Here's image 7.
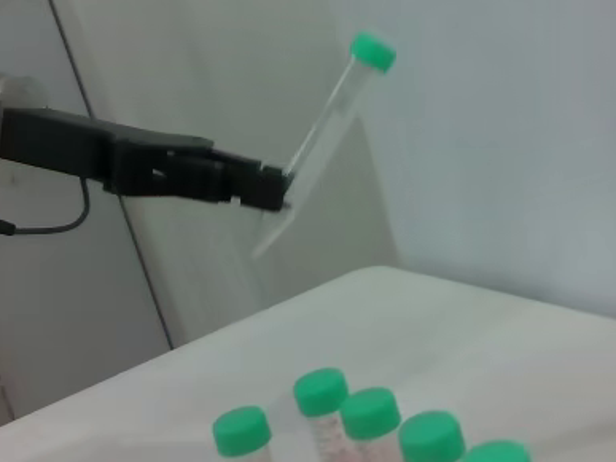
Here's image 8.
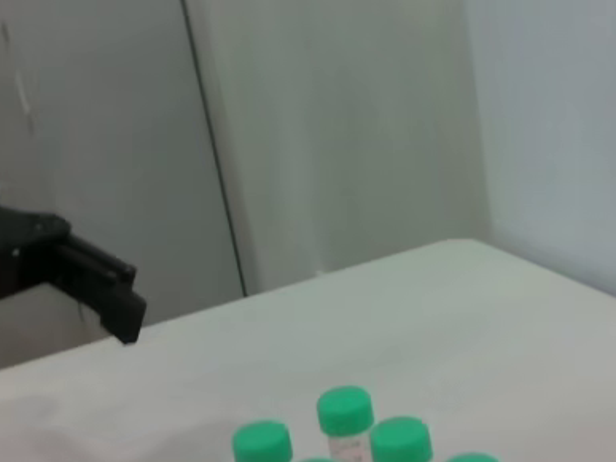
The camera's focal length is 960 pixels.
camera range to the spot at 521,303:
0.76 m
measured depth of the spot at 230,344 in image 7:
0.85 m
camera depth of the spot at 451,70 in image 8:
1.05 m
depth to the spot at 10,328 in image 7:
1.79 m
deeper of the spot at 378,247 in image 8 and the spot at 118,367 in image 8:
the spot at 378,247 in image 8
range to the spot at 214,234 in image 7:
1.54 m
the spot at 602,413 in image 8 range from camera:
0.58 m
